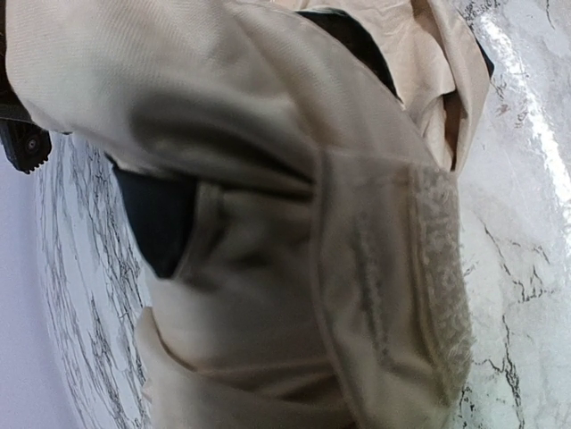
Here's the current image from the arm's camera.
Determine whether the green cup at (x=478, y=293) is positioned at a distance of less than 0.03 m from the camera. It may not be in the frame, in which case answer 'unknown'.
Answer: unknown
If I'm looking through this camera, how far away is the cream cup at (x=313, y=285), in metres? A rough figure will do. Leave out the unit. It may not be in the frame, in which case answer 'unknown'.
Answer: unknown
